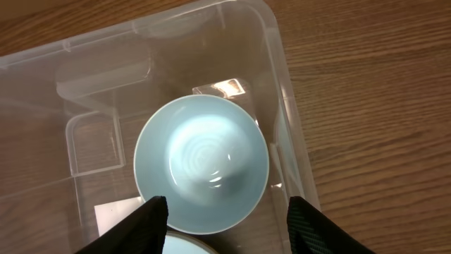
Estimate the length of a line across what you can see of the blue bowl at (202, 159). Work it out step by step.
True size ~ 12.6 cm
Edges: (154, 113), (249, 212)
Apparent size = sqrt((249 - 154)**2 + (212 - 113)**2) = 137 px
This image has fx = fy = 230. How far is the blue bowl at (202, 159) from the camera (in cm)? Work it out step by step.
Depth = focal length * true size / apparent size = 230 * 12.6 / 137 = 21.2 cm
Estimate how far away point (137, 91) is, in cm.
24.0
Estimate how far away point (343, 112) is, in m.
0.257
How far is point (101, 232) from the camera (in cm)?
28.0
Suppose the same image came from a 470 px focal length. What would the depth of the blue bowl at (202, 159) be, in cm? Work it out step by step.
Depth = focal length * true size / apparent size = 470 * 12.6 / 137 = 43.2 cm
